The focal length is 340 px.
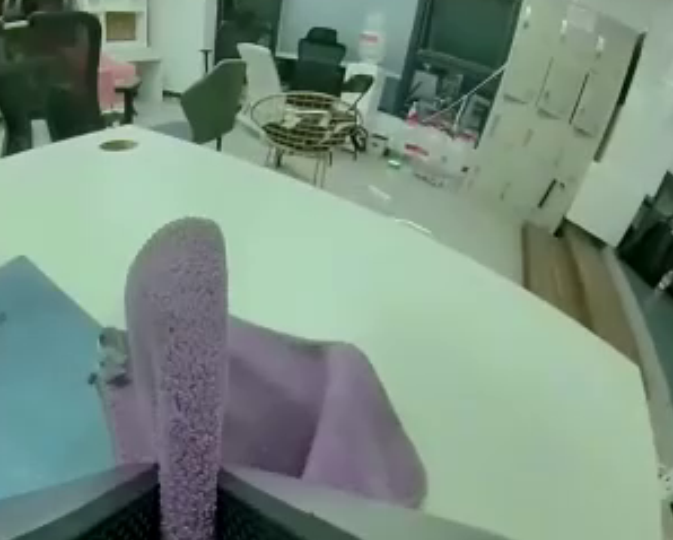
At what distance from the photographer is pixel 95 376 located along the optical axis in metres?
0.132

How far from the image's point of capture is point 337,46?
3362 millimetres

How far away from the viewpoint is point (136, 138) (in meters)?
0.448

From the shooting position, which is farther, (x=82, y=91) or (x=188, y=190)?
(x=82, y=91)

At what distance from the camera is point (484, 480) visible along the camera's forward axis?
0.617 feet

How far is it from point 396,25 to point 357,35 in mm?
415

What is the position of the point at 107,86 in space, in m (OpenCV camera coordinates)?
(-1.835, -1.694, 2.324)

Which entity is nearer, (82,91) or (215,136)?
(82,91)

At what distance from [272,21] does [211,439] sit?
4.722 metres

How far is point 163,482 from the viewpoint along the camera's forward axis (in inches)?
2.94

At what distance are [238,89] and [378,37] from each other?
7.201 ft

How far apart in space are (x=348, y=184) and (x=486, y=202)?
138.9cm

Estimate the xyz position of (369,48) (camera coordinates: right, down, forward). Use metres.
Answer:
(0.447, -2.107, 3.189)

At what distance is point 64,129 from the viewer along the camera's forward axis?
3.093ft

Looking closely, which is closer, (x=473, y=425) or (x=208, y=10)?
(x=473, y=425)

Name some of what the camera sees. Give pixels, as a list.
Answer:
- cloth (184, 349)

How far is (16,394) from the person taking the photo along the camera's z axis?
10.7 centimetres

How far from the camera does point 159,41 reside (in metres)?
3.838
